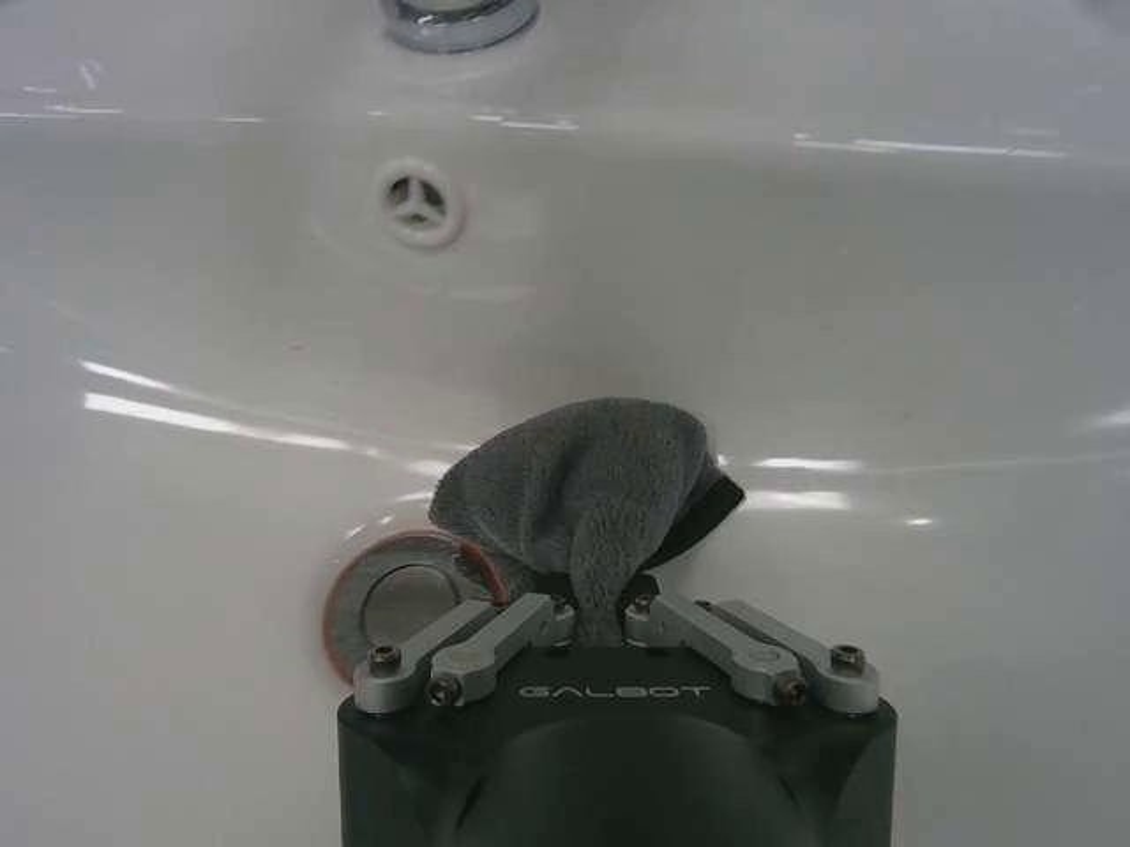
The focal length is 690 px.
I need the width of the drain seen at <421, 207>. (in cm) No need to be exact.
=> Around 3 cm.
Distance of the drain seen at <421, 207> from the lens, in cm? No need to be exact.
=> Around 21 cm.
